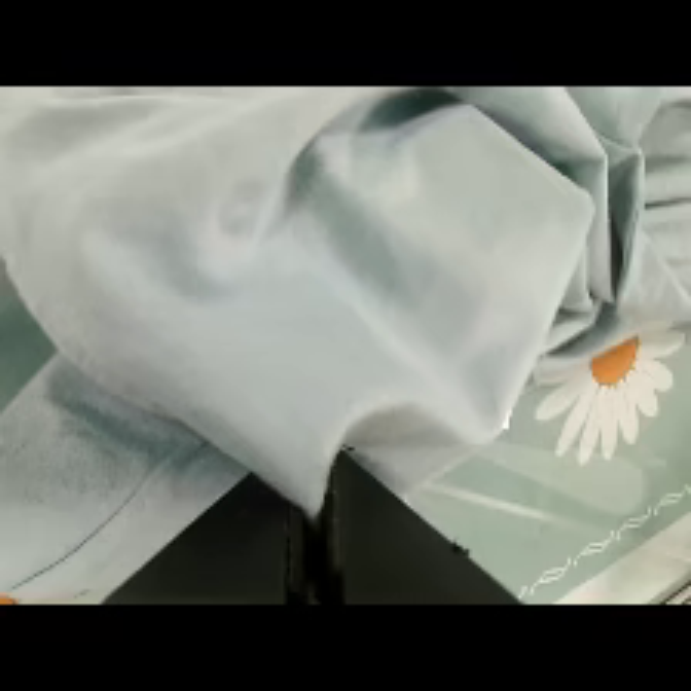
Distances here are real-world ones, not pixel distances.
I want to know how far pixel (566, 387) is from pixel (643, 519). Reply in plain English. Somewhere around 0.121 m.
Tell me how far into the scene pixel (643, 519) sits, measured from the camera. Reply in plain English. Roughly 0.419 m.
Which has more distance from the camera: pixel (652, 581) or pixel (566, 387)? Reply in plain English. Pixel (652, 581) is the farther one.
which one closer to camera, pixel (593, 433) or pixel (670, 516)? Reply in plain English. Pixel (593, 433) is the nearer one.
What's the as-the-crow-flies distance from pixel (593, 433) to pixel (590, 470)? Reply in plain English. They're about 0.021 m apart.
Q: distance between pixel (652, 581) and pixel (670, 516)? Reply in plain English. That's roughly 0.041 m.
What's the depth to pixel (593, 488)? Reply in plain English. That's 0.386 m.
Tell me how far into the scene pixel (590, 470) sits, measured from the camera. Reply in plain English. Roughly 0.380 m.
